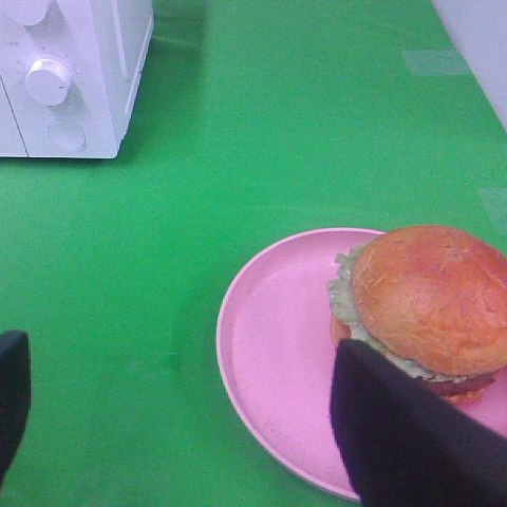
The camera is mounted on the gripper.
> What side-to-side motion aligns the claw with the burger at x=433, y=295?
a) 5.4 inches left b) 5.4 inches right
b)
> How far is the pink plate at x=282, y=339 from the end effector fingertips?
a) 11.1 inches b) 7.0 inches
a)
